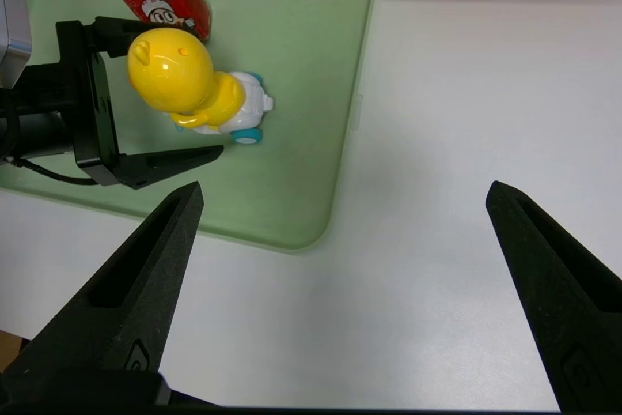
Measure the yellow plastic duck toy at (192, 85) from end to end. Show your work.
Actual span: about 11.2 cm
Edges: (130, 47), (258, 125)
Apparent span = sqrt((258 - 130)^2 + (125 - 47)^2) = 150 px
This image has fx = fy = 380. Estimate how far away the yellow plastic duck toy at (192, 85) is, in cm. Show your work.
Distance from the camera = focal length * actual span / apparent span = 380 * 11.2 / 150 = 28.4 cm
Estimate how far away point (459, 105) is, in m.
0.294
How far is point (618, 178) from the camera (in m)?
0.263
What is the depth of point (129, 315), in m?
0.071
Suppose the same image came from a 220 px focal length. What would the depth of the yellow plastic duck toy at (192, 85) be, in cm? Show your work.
Distance from the camera = focal length * actual span / apparent span = 220 * 11.2 / 150 = 16.4 cm
